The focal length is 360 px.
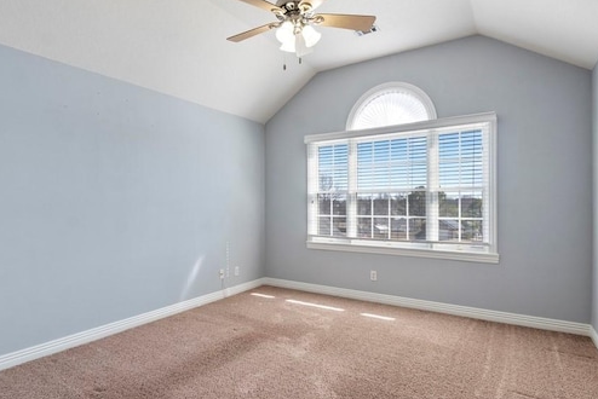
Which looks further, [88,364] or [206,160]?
[206,160]

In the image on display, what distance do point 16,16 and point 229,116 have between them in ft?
8.75

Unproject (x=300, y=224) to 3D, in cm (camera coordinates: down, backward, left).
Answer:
(36, -528, 0)

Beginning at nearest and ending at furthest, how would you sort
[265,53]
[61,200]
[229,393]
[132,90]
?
[229,393] < [61,200] < [132,90] < [265,53]

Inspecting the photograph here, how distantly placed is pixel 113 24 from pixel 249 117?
2467mm

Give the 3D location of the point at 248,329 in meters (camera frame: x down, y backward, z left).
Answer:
(1.32, -3.60, 0.52)

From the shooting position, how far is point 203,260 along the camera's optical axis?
4.49 metres

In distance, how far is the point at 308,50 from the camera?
256 centimetres

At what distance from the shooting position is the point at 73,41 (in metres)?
2.90

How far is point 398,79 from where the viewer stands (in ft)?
15.0

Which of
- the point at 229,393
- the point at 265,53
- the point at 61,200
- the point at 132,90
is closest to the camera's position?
the point at 229,393

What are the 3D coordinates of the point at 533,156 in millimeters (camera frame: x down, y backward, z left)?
(-426, -3907, -2329)

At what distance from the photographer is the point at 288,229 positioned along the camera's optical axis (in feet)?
17.6

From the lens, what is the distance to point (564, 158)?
3.78 meters

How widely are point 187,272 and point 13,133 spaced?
229cm

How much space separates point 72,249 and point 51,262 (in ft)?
0.65

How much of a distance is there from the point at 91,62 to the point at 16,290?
2.06m

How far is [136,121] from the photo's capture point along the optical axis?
12.0 feet

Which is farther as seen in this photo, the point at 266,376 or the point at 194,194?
the point at 194,194

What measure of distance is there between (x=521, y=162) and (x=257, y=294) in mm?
3445

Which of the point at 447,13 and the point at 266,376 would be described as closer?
the point at 266,376

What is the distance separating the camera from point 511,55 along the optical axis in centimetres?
403

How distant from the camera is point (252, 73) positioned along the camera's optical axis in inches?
175
